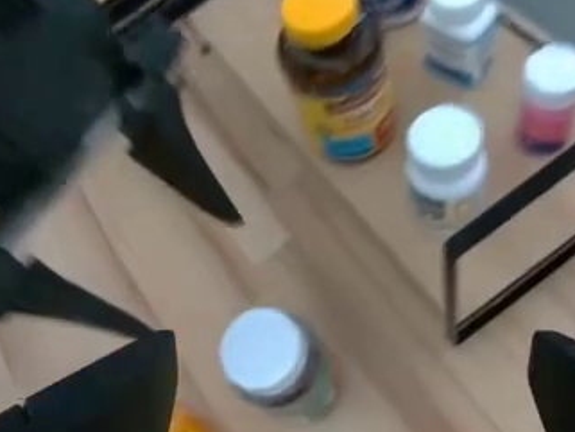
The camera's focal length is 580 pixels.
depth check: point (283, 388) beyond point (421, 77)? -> no
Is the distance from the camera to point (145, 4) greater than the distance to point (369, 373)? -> yes
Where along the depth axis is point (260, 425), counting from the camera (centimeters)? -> 43.8 centimetres
